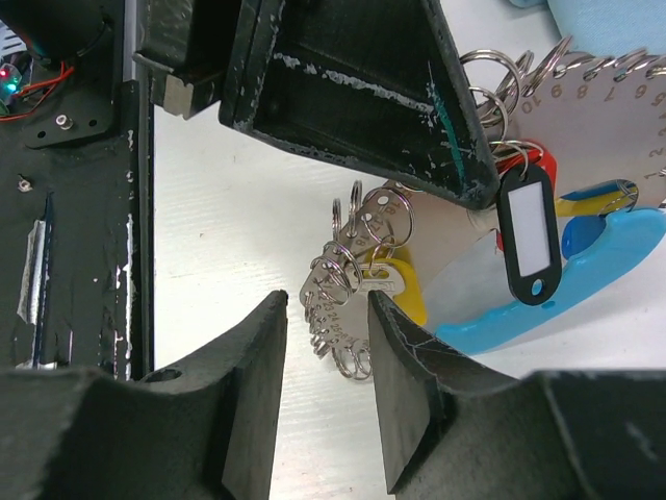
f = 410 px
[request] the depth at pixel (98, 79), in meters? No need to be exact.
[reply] 0.31 meters or so.
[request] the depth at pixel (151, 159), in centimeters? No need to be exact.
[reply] It's roughly 29 centimeters from the lens.
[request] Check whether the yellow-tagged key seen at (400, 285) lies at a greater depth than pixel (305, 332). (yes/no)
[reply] no
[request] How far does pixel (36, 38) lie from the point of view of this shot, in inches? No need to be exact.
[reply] The camera is 11 inches from pixel (36, 38).
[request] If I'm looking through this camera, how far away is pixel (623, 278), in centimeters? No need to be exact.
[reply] 22 centimeters.
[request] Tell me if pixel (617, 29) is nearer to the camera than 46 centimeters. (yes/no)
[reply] yes
